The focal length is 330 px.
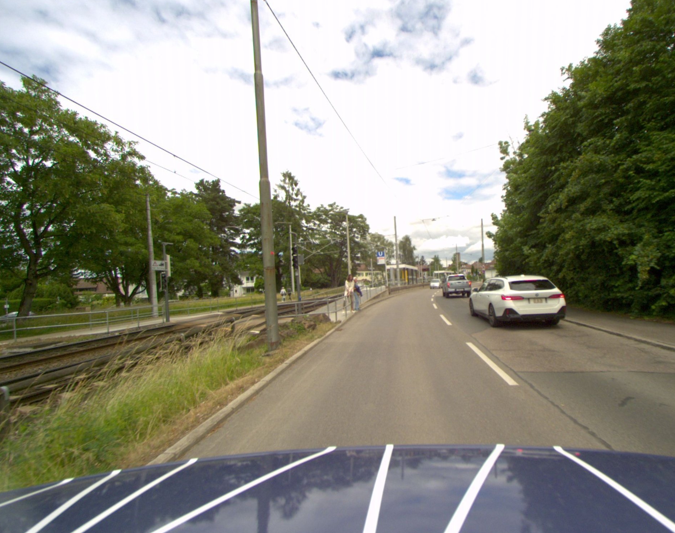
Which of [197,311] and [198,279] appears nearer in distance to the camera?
[197,311]

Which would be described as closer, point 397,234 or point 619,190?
point 619,190

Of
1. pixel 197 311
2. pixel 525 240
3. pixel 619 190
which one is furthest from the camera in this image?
pixel 197 311

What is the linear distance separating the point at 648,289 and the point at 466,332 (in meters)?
5.18

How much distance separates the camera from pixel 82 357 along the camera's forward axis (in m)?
11.3

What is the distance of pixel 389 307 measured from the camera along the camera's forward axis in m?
19.0

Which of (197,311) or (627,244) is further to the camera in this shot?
(197,311)

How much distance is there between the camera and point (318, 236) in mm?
53675

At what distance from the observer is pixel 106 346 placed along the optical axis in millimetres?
13438

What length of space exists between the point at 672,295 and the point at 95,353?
16739 millimetres

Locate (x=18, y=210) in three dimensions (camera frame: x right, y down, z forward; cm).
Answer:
(-1672, -292, 2092)

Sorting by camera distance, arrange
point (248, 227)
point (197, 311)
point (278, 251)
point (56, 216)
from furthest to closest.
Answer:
point (248, 227)
point (278, 251)
point (197, 311)
point (56, 216)

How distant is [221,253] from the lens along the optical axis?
48.8 m

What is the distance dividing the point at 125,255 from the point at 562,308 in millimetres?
31131

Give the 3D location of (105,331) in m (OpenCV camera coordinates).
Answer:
(-10.79, 3.16, 17.63)

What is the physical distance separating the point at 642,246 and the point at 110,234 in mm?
27036

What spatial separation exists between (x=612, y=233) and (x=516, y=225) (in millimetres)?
8509

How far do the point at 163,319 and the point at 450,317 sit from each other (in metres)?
18.2

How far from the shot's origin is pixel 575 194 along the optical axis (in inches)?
355

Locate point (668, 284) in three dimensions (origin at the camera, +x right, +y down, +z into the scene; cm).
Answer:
(861, 45, 715)

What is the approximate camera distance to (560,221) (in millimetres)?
11074

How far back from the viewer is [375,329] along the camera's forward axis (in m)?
10.7

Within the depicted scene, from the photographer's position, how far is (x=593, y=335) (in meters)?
7.37
